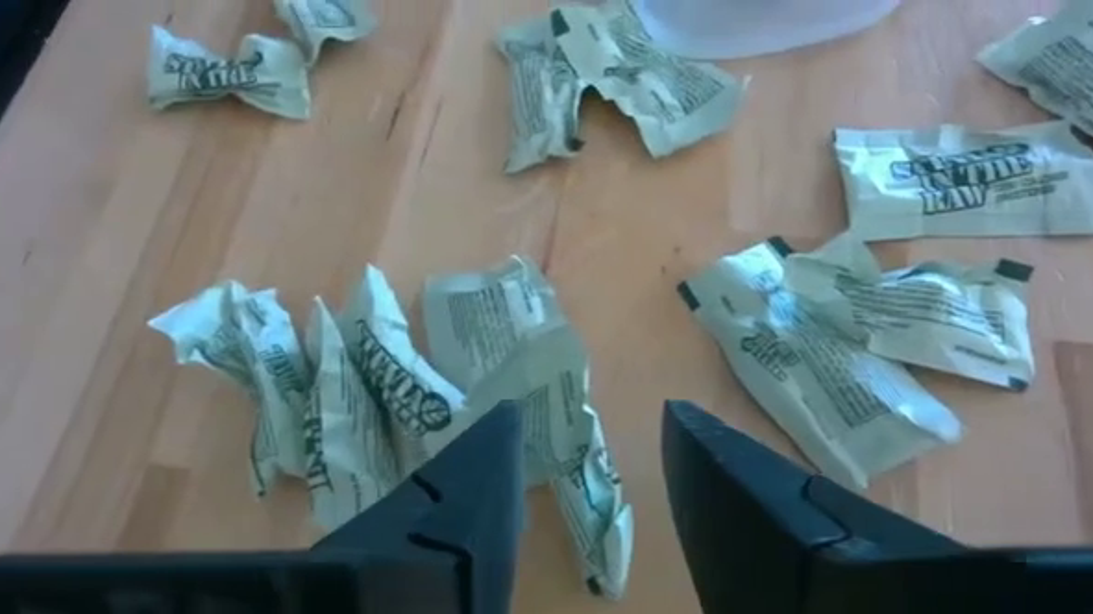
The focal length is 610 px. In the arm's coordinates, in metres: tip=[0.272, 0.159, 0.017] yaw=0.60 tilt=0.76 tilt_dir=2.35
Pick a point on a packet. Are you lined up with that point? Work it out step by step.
Packet: at (945, 182)
Where the gripper would land, going straight down: (614, 452)
Offset right in the picture ≈ 0.085 m
Offset up in the picture ≈ 0.068 m
Picture right, in the arm's axes = (cos(yaw), sin(yaw)) = (cos(0.60), sin(0.60)) = (0.825, 0.565)
Picture up, in the arm's axes = (-sin(yaw), cos(yaw)) = (-0.565, 0.825)
Move = offset right × picture right + offset up × picture up = 0.085 × (0.825, 0.565) + 0.068 × (-0.565, 0.825) = (0.032, 0.104) m
New position = tip + move = (0.272, 0.159) + (0.032, 0.104) = (0.304, 0.263) m
Length of the move = √(0.032² + 0.104²) = 0.109 m
Lined up (within 0.02 m)? 0.109 ≥ 0.02, so no
